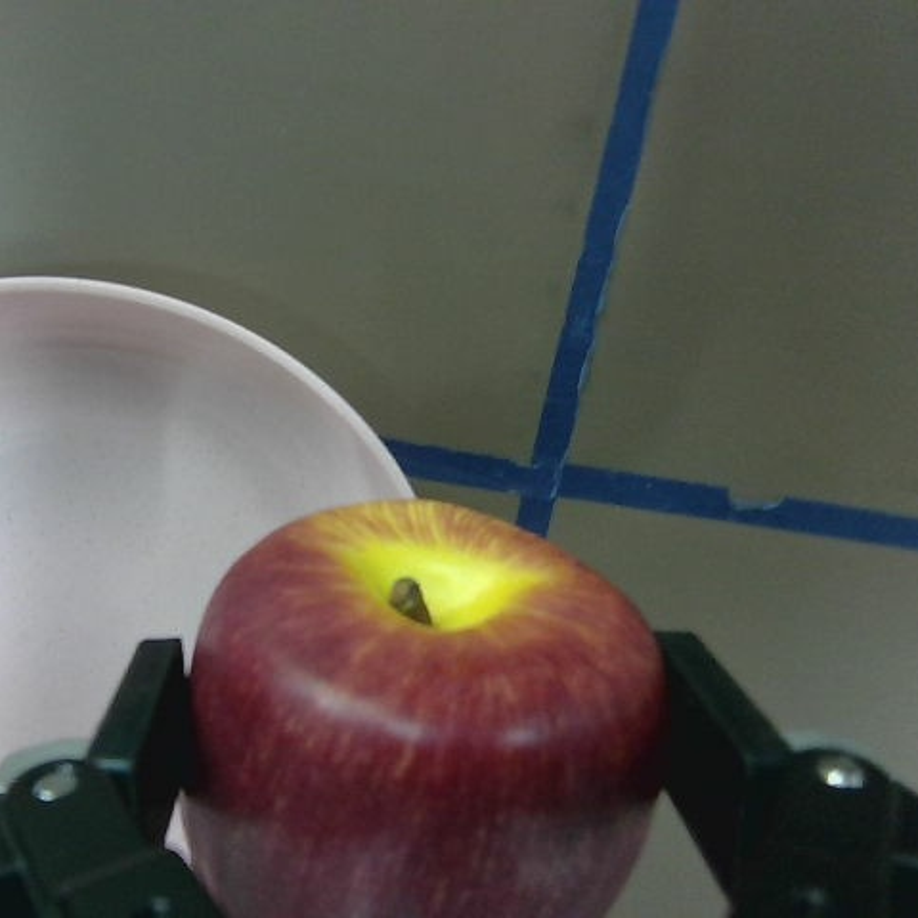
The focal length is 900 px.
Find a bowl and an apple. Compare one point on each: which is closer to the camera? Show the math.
Bowl: pixel (4, 482), depth: about 24.0 cm
Apple: pixel (431, 699), depth: about 11.3 cm
Compare the depths: 11.3 < 24.0
Answer: apple
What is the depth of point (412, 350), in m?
0.238
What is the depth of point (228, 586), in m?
0.141
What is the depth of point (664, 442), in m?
0.248
